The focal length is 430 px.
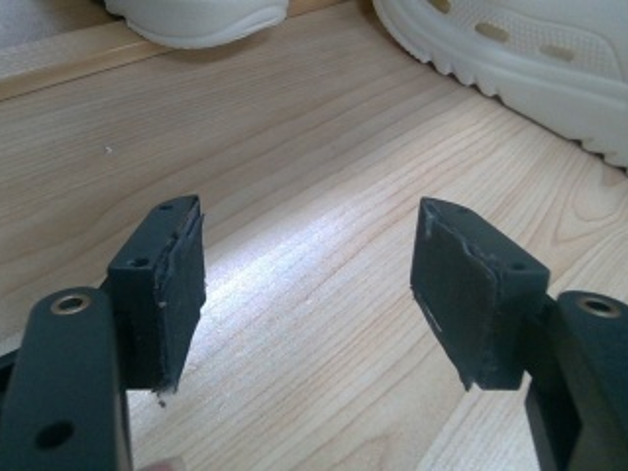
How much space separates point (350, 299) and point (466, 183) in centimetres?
10.2

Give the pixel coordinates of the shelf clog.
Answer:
(201,16)

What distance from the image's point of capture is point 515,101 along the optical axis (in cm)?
27.3

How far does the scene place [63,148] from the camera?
168 mm

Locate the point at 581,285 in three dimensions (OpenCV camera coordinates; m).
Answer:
(0.128, 0.024, 0.214)

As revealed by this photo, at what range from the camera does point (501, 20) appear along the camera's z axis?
0.764ft

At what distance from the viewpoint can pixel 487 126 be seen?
0.860 feet

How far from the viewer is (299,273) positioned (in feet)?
0.558

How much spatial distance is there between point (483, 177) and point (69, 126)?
205 millimetres

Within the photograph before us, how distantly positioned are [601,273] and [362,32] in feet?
0.645

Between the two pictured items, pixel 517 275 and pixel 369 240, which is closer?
pixel 517 275

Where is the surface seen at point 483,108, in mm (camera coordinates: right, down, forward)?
(105, -79, 272)

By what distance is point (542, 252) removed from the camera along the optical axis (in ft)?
0.716

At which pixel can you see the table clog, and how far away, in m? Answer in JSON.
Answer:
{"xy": [554, 67], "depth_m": 0.249}

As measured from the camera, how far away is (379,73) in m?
0.260

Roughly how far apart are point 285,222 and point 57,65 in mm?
124

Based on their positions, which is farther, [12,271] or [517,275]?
[12,271]

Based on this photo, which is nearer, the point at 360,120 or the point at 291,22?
the point at 360,120

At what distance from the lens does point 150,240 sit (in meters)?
0.080
